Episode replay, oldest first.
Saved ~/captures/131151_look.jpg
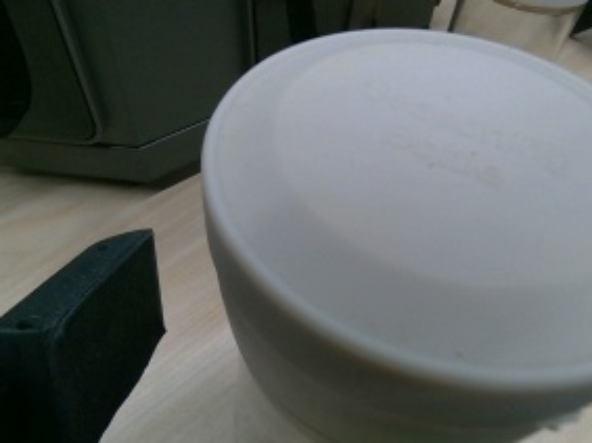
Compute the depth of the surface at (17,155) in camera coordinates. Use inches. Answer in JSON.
{"value_in": 8.3}
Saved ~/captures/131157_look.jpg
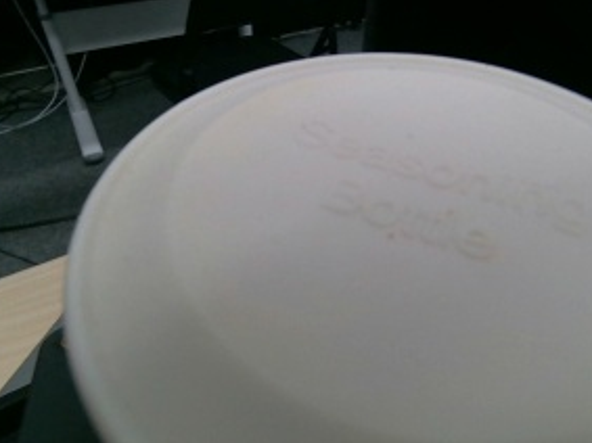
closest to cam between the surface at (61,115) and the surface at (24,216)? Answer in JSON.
{"value": "surface at (24,216)"}
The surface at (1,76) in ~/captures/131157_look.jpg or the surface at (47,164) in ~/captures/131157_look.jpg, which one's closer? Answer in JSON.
{"value": "surface at (47,164) in ~/captures/131157_look.jpg"}
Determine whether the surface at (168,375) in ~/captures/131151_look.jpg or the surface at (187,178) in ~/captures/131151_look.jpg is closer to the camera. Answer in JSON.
{"value": "surface at (168,375) in ~/captures/131151_look.jpg"}
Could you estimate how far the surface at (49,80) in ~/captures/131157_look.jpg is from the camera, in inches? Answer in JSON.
{"value_in": 95.0}
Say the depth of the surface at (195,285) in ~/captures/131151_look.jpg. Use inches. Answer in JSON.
{"value_in": 7.2}
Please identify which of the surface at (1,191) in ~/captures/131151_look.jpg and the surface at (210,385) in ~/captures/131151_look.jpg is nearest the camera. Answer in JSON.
{"value": "surface at (210,385) in ~/captures/131151_look.jpg"}
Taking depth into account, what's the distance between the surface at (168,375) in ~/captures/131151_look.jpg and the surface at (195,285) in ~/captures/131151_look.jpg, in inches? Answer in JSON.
{"value_in": 1.5}
